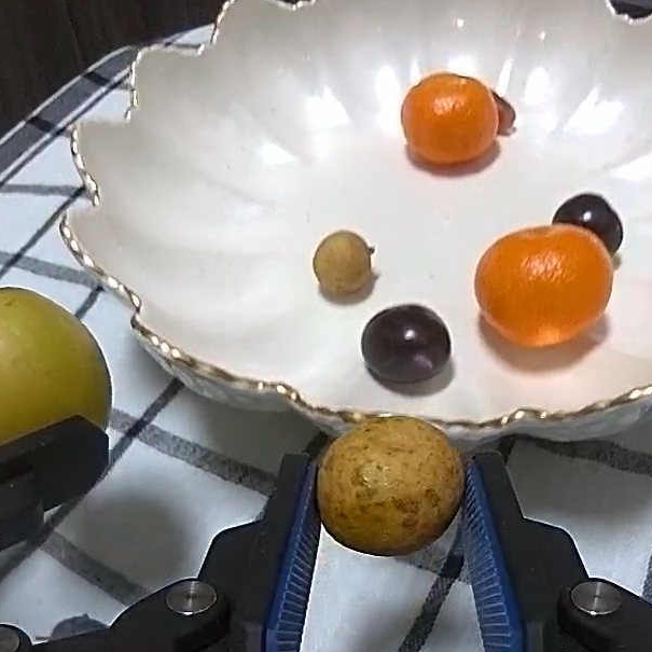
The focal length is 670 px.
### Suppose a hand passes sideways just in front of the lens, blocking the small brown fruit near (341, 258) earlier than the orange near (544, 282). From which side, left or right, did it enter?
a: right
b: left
b

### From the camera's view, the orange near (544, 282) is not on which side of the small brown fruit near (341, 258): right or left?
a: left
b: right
a

